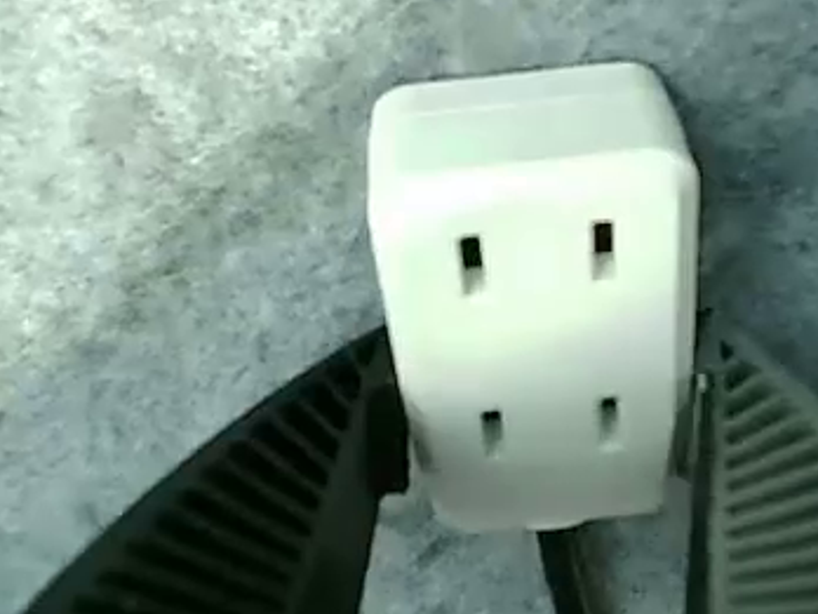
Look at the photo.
Measured across, the white socket block @ (534, 196) comes to 29 mm.
The white socket block @ (534, 196) appears at a camera distance of 93 mm.
